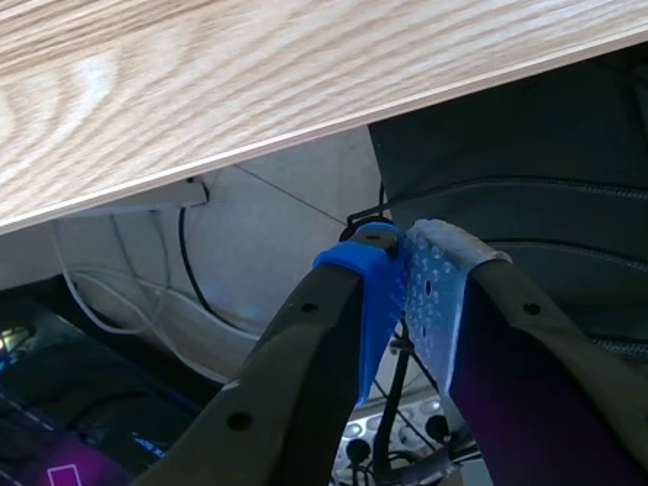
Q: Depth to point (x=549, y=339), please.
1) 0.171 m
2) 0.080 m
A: 2
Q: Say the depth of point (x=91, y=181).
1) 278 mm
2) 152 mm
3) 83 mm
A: 2
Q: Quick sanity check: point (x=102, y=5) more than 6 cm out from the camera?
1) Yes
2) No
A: 1
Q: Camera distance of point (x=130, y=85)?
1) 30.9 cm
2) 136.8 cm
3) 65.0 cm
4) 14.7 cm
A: 4
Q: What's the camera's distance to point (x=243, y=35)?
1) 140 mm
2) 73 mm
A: 1
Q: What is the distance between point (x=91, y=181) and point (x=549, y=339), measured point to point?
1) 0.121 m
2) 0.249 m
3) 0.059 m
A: 1
